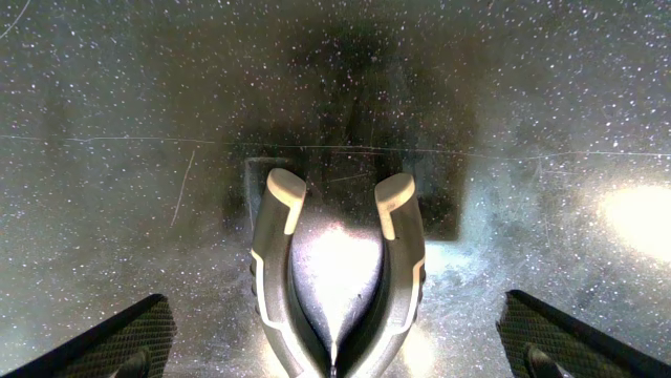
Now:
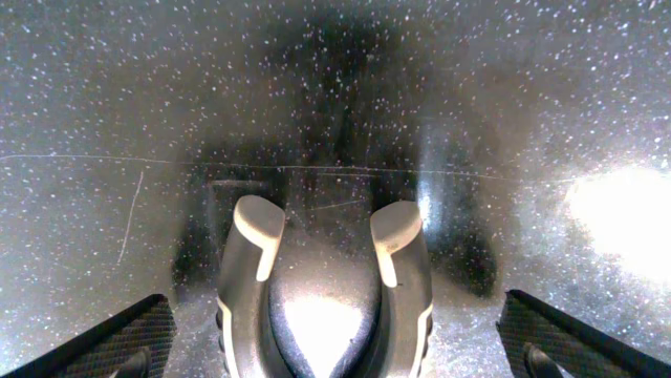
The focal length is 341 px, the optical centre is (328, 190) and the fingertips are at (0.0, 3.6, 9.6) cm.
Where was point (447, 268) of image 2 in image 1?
[438, 232]
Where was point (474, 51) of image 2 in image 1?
[456, 53]
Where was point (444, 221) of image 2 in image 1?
[435, 191]
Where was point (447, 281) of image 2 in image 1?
[438, 242]
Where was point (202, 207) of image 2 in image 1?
[240, 179]
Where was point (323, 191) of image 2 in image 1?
[336, 166]
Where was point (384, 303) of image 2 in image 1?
[386, 260]
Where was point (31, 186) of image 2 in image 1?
[108, 162]
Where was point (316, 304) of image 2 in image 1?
[331, 259]
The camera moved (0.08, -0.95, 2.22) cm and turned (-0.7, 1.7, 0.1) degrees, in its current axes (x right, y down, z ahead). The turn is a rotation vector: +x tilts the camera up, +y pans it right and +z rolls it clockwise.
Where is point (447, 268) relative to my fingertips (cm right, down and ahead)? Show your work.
Same point in image 1: (438, 232)
Lens distortion: small
Corrected for the turn = (438, 232) rotated by (0.7, -1.7, -0.1) degrees = (427, 227)
Disparity in y = 227 - 268 = -41 px
Pixels from centre = 227 - 190 = 37 px
Depth = (focal length * move down - pixels from centre * move ahead) / disparity = (341 * (-0.95) - 37 * 2.22) / (-41) = (-323.95 - 82.14) / (-41) = -406.09 / (-41) = 9.9 cm
Right of the camera = (x - centre x) * depth / focal length = (447 - 328) * 9.9 / 341 = 3.5 cm
Down from the camera = (y - centre y) * depth / focal length = (268 - 190) * 9.9 / 341 = 2.3 cm
Offset = (right, down, depth) - fingertips = (3.5, 2.3, 9.9) - (0.0, 3.6, 9.6) = (3.5, -1.3, 0.3) cm
If I closed now, would that point be between the fingertips? maybe
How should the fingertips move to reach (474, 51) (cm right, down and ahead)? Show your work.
Same point in image 1: (456, 53)
Lens distortion: small
Corrected for the turn = (456, 53) rotated by (0.7, -1.7, -0.1) degrees = (445, 49)
Disparity in x = 445 - 474 = -29 px
Pixels from centre = 445 - 328 = 117 px
Depth = (focal length * move right - pixels from centre * move ahead) / disparity = (341 * 0.08 - 117 * 2.22) / (-29) = (27.28 - 259.74) / (-29) = -232.46 / (-29) = 8.0 cm
Right of the camera = (x - centre x) * depth / focal length = (474 - 328) * 8.0 / 341 = 3.4 cm
Down from the camera = (y - centre y) * depth / focal length = (51 - 190) * 8.0 / 341 = -3.3 cm
Offset = (right, down, depth) - fingertips = (3.4, -3.3, 8.0) - (0.0, 3.6, 9.6) = (3.4, -6.9, -1.6) cm
If I closed now, would that point be between the fingertips? no
